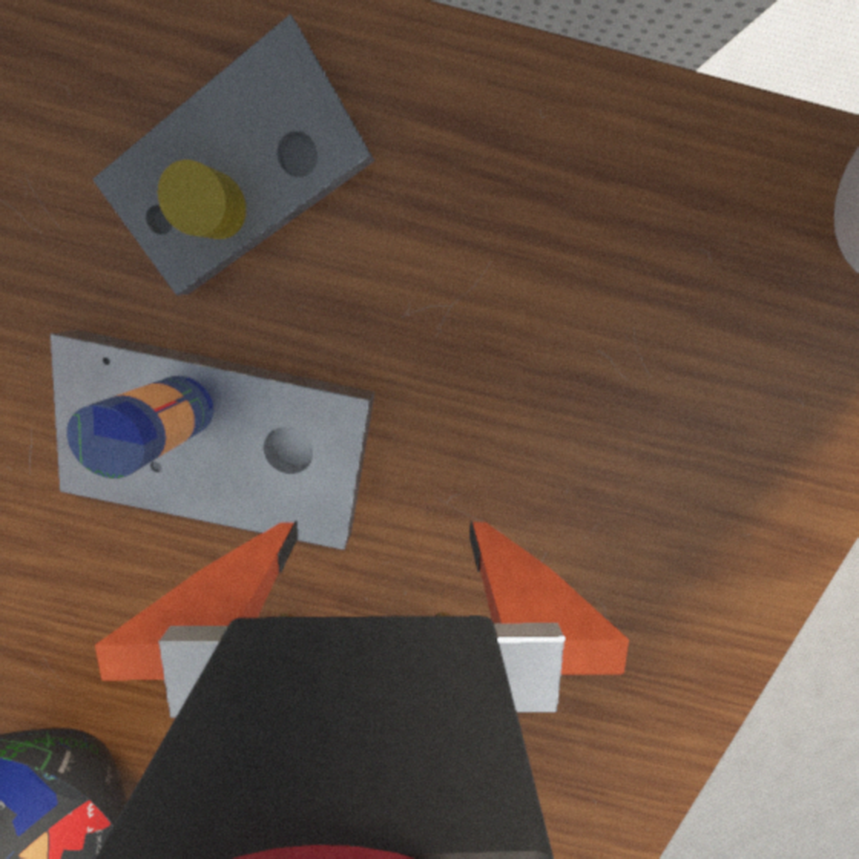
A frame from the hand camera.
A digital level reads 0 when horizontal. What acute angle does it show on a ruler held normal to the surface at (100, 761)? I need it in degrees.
44
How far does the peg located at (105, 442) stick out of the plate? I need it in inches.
2.4
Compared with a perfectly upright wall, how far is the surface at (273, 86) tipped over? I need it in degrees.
90
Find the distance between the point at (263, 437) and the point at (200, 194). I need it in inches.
4.9
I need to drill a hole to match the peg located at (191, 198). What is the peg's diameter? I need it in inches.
1.3
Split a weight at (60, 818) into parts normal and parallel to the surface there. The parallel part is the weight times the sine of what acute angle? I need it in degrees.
43
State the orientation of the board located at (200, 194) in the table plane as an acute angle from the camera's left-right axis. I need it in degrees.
31
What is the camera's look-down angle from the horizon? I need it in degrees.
72
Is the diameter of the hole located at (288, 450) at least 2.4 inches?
No.
